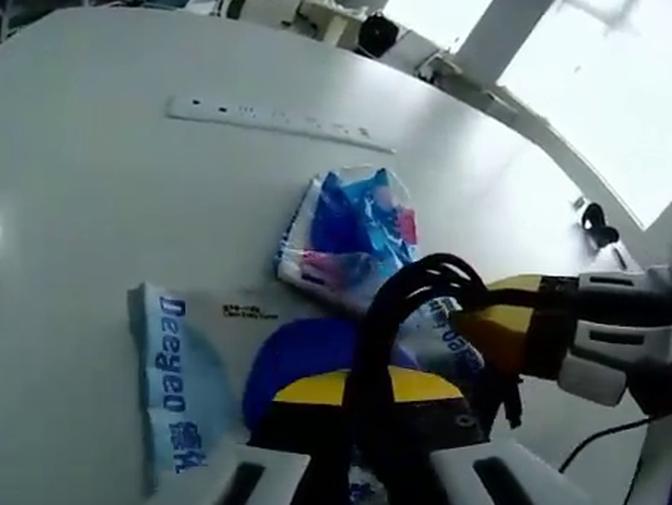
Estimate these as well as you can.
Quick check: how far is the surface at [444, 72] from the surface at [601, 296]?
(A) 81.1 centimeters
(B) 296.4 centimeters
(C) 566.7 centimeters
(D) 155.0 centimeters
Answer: B
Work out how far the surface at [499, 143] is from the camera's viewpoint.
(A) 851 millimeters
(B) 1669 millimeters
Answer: A
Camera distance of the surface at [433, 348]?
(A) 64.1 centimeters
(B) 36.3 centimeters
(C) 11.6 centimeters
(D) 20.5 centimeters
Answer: D
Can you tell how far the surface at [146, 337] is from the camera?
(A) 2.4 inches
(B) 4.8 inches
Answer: B
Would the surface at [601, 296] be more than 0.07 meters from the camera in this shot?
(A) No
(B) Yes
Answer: B
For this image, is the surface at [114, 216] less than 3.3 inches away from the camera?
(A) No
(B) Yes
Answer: A
